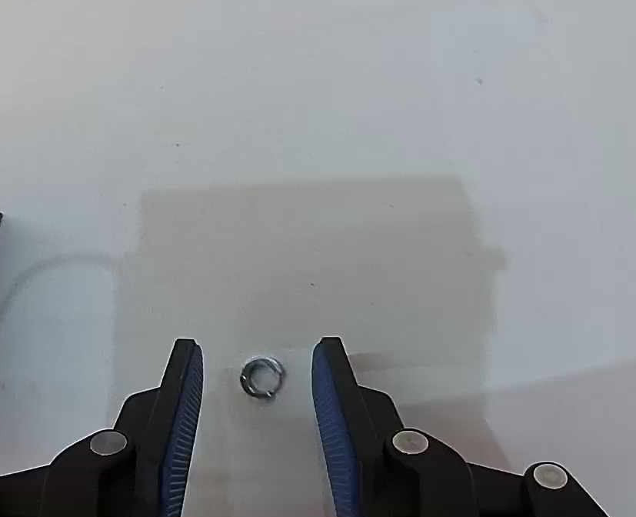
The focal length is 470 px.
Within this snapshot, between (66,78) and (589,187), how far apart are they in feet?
0.695

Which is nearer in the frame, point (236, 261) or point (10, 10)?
point (236, 261)

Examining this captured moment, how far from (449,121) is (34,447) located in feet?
0.623

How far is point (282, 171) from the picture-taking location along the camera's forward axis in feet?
0.500

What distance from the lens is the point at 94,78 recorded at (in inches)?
6.91

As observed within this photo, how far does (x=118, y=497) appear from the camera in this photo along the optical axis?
6.7 cm

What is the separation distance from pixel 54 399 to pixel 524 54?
0.210 metres

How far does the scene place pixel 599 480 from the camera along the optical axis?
11.4cm

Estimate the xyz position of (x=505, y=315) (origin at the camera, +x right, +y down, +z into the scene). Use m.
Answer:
(0.055, 0.017, 0.131)

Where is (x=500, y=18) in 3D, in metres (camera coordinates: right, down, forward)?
(0.069, -0.085, 0.148)

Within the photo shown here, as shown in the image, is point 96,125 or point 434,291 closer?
point 434,291

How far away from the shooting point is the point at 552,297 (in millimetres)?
129

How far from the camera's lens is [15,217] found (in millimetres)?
170

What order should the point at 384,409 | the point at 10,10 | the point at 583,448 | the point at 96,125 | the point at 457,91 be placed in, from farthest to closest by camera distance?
the point at 10,10, the point at 96,125, the point at 457,91, the point at 583,448, the point at 384,409

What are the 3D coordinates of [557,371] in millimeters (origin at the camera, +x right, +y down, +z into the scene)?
(71, 33, 124)

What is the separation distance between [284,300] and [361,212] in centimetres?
3.6

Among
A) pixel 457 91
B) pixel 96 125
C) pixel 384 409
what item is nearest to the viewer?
pixel 384 409

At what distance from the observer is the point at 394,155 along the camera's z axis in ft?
0.480

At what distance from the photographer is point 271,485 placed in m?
0.133

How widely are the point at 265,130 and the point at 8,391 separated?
0.144 meters

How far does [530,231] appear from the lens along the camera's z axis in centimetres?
13.4

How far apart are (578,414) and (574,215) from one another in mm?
59

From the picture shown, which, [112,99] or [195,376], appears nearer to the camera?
[195,376]
